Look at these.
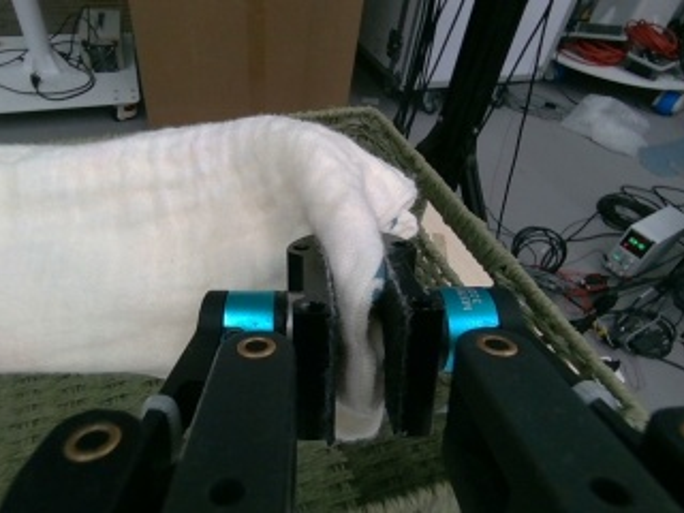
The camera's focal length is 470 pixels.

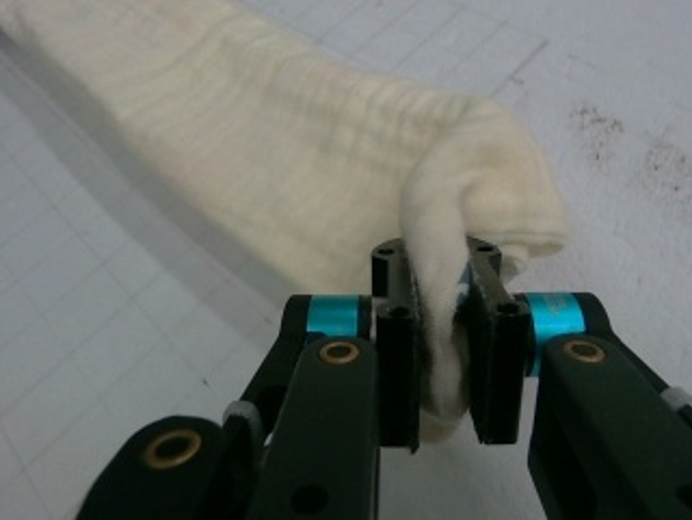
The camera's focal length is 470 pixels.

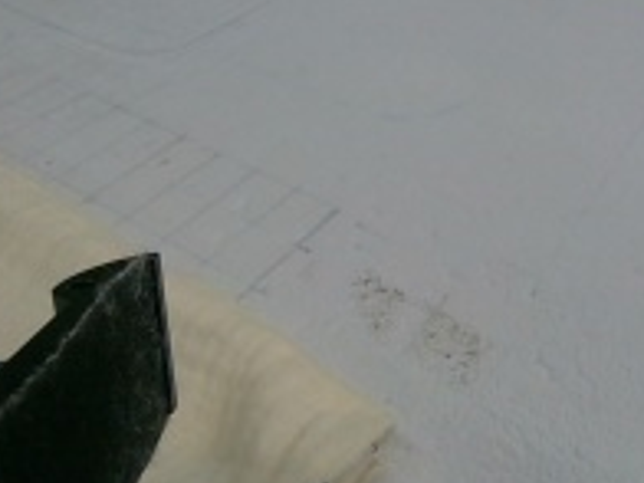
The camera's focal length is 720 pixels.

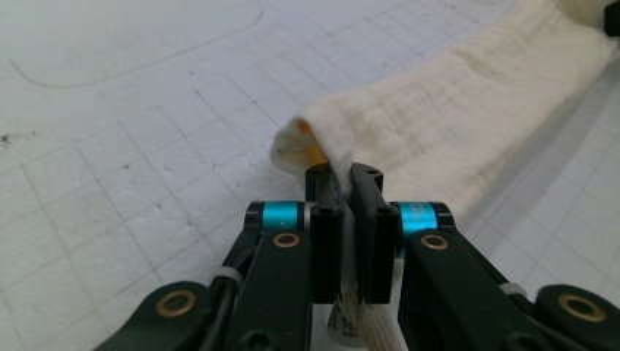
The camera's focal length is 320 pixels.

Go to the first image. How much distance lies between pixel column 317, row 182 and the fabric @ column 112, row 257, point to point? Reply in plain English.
distance from pixel column 317, row 182 to the fabric @ column 112, row 257 is roughly 74 mm

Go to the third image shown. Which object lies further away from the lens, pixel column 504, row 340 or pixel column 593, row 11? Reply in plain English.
In terms of distance to the camera, between pixel column 504, row 340 and pixel column 593, row 11 the larger belongs to pixel column 593, row 11.

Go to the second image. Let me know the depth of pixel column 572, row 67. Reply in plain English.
The z-distance from the camera to pixel column 572, row 67 is 157 mm.

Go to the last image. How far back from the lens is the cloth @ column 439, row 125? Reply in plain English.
Looking through the camera, the cloth @ column 439, row 125 is about 155 mm away.

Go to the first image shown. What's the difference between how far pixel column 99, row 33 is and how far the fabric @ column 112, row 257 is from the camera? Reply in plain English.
The depth gap between the fabric @ column 112, row 257 and the farther pixel column 99, row 33 is 1637 mm.

